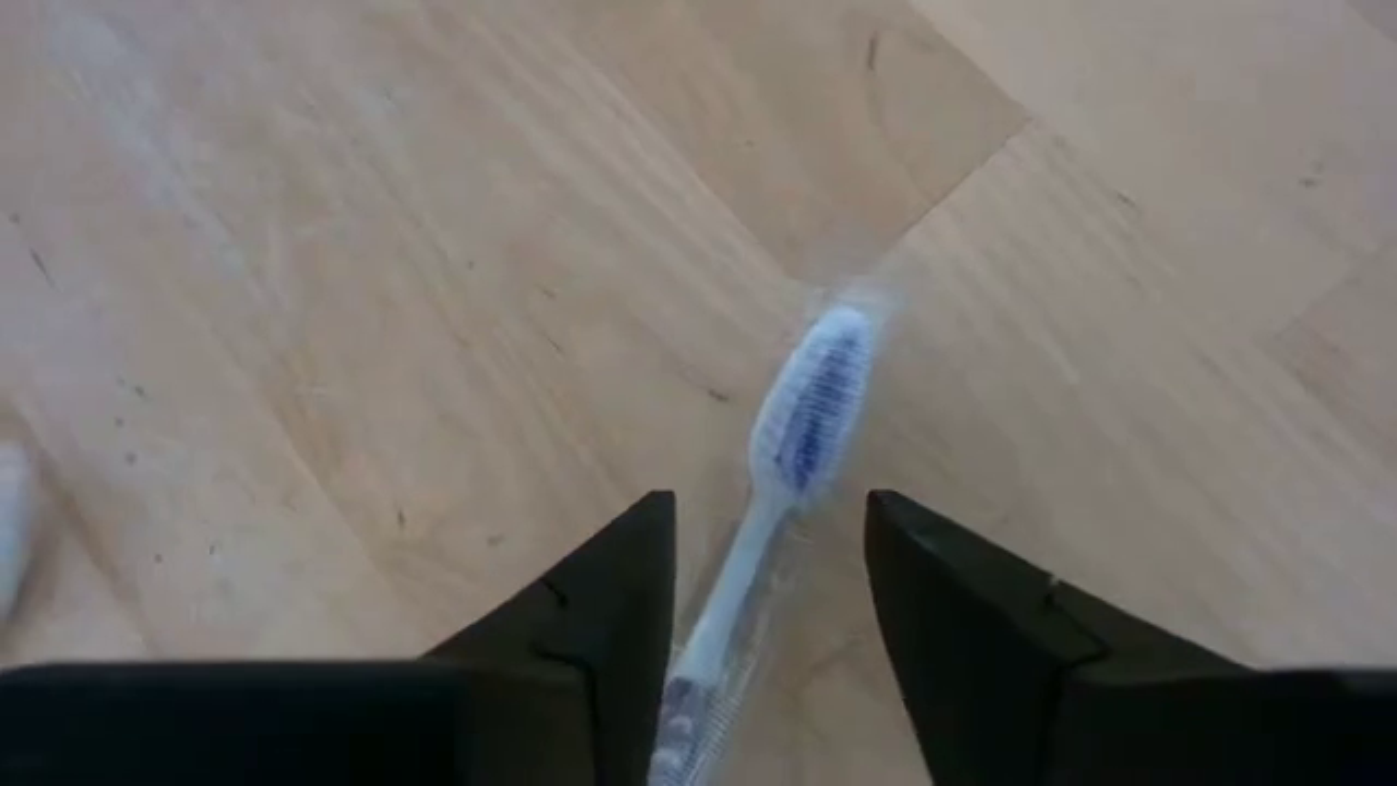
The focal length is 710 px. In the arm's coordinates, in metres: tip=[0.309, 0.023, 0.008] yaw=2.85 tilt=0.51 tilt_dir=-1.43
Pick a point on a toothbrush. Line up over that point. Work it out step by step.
Toothbrush: at (808, 418)
Where the gripper would land: (779, 512)
Error right in the image ≈ 0.006 m
Error up in the image ≈ 0.015 m
Image right, in the arm's axes = (cos(yaw), sin(yaw)) = (cos(2.85), sin(2.85)) = (-0.958, 0.287)
Image up, in the arm's axes = (-sin(yaw), cos(yaw)) = (-0.287, -0.958)
Move = error right × image right + error up × image up = 0.006 × (-0.958, 0.287) + 0.015 × (-0.287, -0.958) = (-0.010, -0.013) m
Target = tip + move = (0.309, 0.023) + (-0.010, -0.013) = (0.299, 0.010) m
Distance to move = √((-0.010)² + (-0.013)²) = 0.016 m
Already lined up (within 0.02 m)? 0.016 < 0.02, so yes
